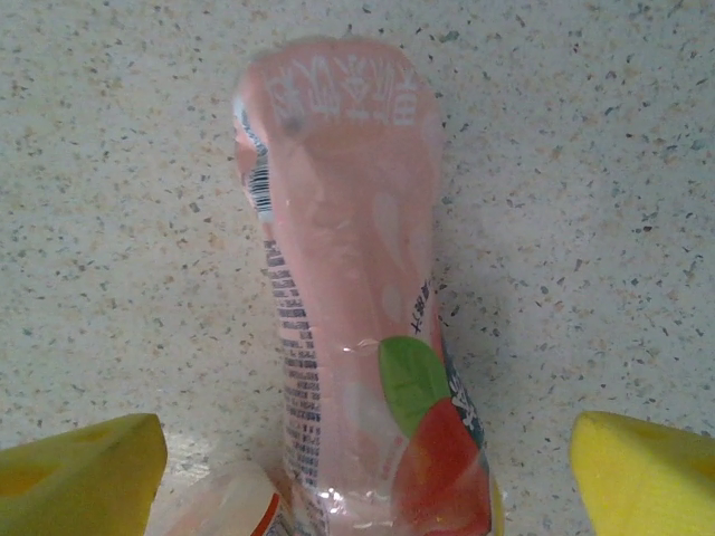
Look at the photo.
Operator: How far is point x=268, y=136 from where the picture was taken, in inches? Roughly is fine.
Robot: 4 inches
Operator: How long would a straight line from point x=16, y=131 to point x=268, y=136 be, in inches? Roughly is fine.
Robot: 6 inches
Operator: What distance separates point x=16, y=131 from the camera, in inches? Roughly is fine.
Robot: 7 inches
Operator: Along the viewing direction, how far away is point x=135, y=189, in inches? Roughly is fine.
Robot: 7 inches
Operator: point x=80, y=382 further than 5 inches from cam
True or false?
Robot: true
